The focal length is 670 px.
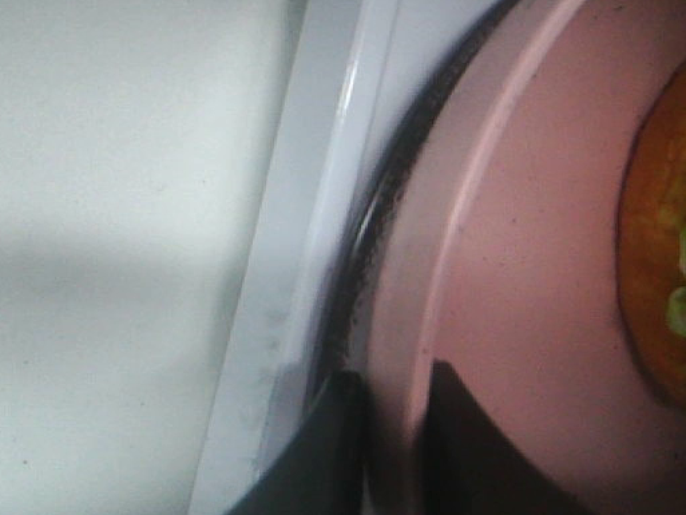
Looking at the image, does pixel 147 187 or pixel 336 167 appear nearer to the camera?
pixel 336 167

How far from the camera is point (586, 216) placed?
153mm

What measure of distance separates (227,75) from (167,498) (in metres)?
0.109

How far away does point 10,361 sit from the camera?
0.503ft

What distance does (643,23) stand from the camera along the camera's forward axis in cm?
14.3

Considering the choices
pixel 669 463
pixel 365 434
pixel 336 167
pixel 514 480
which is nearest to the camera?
pixel 514 480

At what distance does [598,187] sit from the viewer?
153mm

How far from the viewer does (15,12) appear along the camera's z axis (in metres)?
0.144

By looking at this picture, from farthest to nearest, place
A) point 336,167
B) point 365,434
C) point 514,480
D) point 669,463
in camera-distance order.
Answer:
1. point 669,463
2. point 336,167
3. point 365,434
4. point 514,480

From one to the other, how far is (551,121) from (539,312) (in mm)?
43

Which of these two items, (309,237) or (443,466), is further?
(309,237)

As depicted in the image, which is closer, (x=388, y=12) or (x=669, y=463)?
(x=388, y=12)

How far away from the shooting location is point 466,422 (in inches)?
3.74

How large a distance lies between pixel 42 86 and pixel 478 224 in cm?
9.9

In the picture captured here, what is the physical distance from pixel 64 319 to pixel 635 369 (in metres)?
0.137

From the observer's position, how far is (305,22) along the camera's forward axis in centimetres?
15.1

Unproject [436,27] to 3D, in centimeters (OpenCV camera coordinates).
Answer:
(2.0, -4.9, 14.0)

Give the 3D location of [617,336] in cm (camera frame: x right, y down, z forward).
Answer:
(6.7, 1.9, 16.1)

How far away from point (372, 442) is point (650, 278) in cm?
7.7

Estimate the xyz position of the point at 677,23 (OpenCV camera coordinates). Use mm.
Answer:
(74, -52, 145)

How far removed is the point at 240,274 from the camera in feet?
0.580

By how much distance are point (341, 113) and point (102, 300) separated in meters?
0.074

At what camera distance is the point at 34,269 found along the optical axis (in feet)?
0.501
